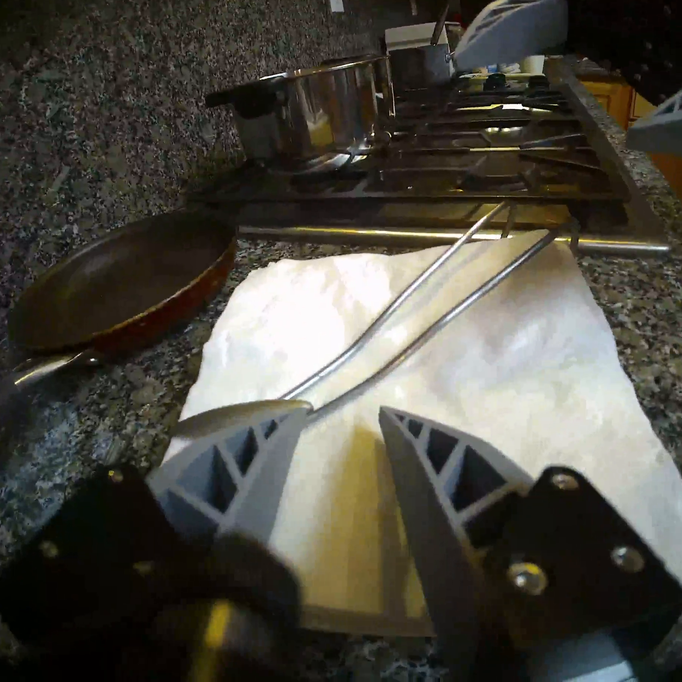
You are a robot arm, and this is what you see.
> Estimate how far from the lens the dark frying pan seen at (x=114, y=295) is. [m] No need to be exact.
0.31 m.
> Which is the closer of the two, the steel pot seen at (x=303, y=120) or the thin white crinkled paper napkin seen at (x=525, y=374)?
The thin white crinkled paper napkin is closest.
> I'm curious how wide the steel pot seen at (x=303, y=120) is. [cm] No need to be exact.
I'd put it at 10 cm.
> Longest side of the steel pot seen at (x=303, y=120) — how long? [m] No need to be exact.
My estimate is 0.17 m.
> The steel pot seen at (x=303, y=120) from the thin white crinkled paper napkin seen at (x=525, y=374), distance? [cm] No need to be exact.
I get 34 cm.
